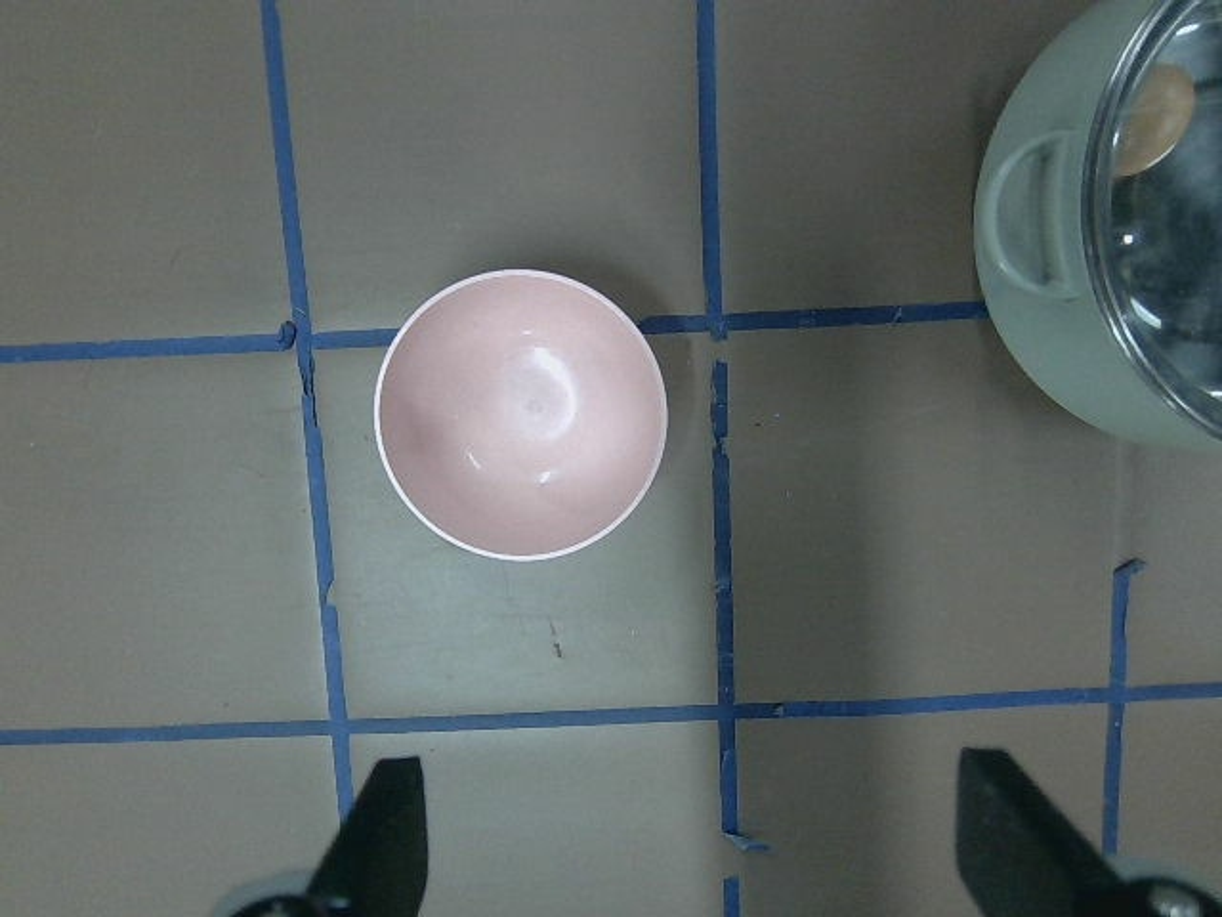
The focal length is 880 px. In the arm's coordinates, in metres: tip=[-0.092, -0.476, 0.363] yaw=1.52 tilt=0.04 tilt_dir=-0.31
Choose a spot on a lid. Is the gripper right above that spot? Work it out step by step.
Lid: pixel (1152, 214)
Where the gripper would land: (646, 489)
Offset right in the picture: about 0.260 m
Offset up in the picture: about 0.137 m
Picture right, in the arm's axes = (cos(yaw), sin(yaw)) = (cos(1.52), sin(1.52)) = (0.051, 0.999)
Picture up, in the arm's axes = (-sin(yaw), cos(yaw)) = (-0.999, 0.051)
Move = offset right * picture right + offset up * picture up = 0.260 * (0.051, 0.999) + 0.137 * (-0.999, 0.051) = (-0.124, 0.267) m
Goal = tip + move = (-0.092, -0.476) + (-0.124, 0.267) = (-0.216, -0.209) m
Distance to move = sqrt((-0.124)^2 + 0.267^2) = 0.294 m
Lined up (within 0.02 m)? 0.294 >= 0.02, so no
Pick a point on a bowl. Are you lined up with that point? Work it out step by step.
Bowl: pixel (520, 402)
Where the gripper would land: (646, 489)
Offset right in the picture: about -0.071 m
Offset up in the picture: about 0.041 m
Picture right, in the arm's axes = (cos(yaw), sin(yaw)) = (cos(1.52), sin(1.52)) = (0.051, 0.999)
Picture up, in the arm's axes = (-sin(yaw), cos(yaw)) = (-0.999, 0.051)
Move = offset right * picture right + offset up * picture up = -0.071 * (0.051, 0.999) + 0.041 * (-0.999, 0.051) = (-0.045, -0.069) m
Goal = tip + move = (-0.092, -0.476) + (-0.045, -0.069) = (-0.137, -0.545) m
Distance to move = sqrt((-0.045)^2 + (-0.069)^2) = 0.082 m
Lined up (within 0.02 m)? 0.082 >= 0.02, so no
